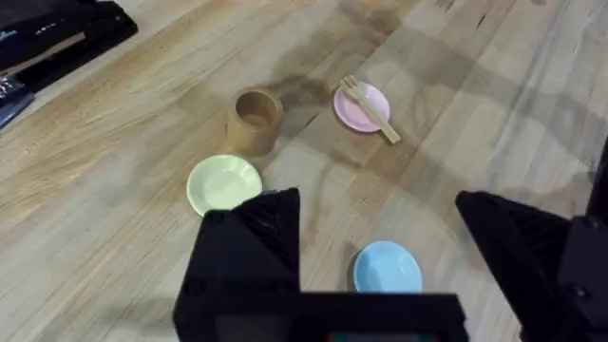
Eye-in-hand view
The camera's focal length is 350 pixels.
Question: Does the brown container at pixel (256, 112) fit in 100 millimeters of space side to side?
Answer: yes

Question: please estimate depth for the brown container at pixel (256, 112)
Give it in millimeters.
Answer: 404 millimeters

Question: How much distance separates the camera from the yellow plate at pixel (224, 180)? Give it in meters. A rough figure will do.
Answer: 0.39 meters

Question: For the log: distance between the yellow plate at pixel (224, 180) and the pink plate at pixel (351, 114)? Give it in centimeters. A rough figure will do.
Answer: 19 centimeters

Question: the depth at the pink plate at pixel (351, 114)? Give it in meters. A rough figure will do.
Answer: 0.46 meters

